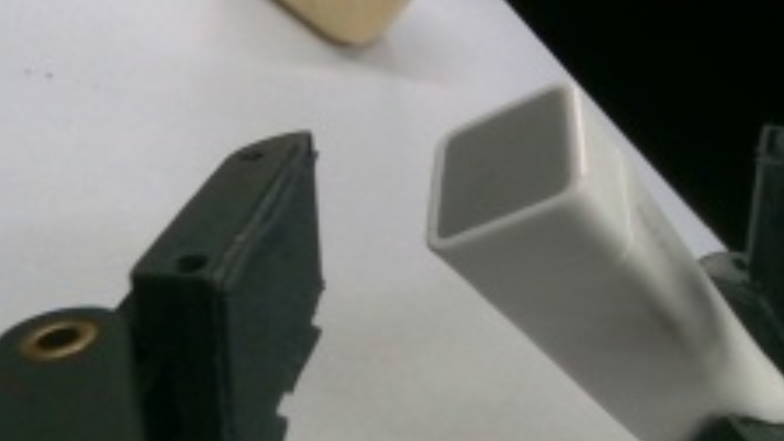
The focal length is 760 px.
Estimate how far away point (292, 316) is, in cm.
8.9
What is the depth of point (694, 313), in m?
0.097
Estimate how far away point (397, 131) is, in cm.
36.1
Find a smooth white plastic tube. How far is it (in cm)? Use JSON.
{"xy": [547, 225], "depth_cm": 8.2}
